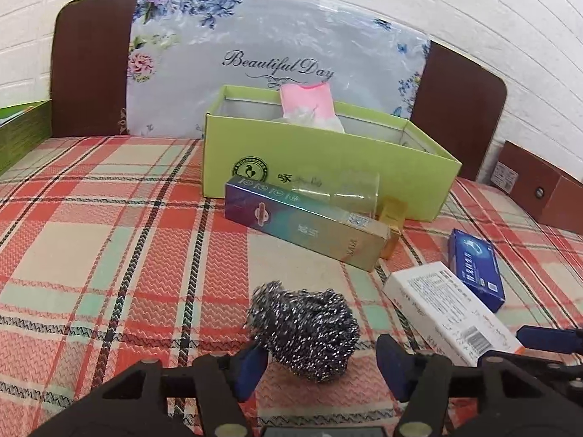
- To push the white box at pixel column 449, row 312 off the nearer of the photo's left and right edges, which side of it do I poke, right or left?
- left
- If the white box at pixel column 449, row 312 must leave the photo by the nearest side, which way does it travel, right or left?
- right
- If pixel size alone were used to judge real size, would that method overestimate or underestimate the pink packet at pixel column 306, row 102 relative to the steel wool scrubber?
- underestimate
